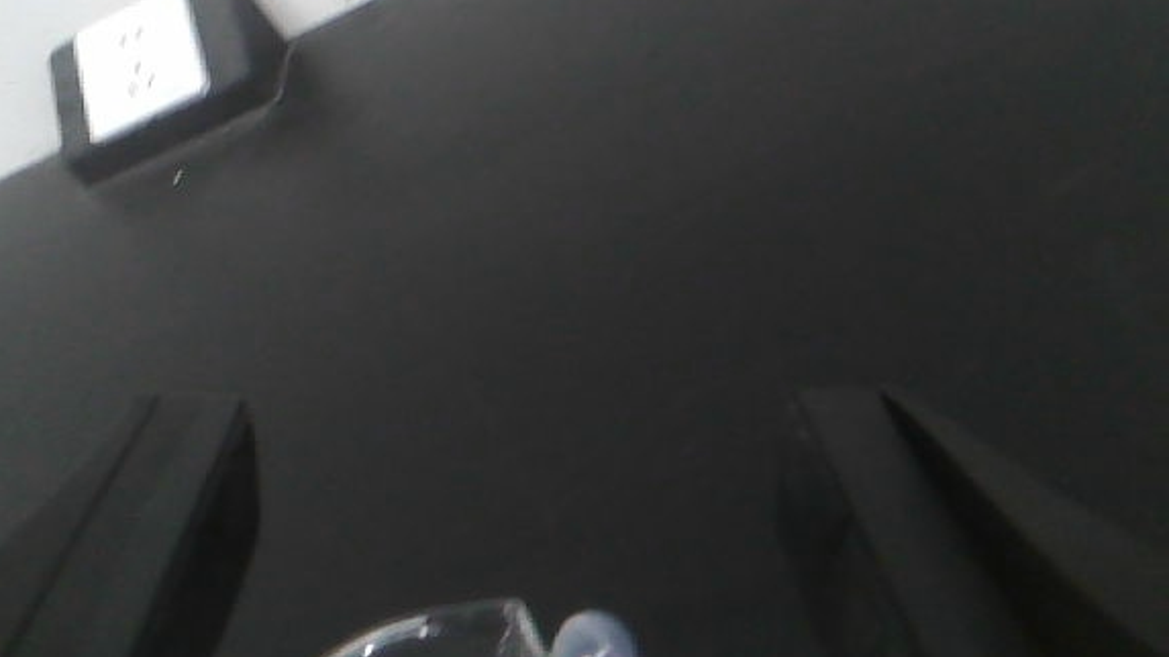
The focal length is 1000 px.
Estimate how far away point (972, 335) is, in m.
0.284
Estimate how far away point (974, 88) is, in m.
0.356
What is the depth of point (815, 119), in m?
0.381
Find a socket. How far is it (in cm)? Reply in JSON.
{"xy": [186, 56], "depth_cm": 63.0}
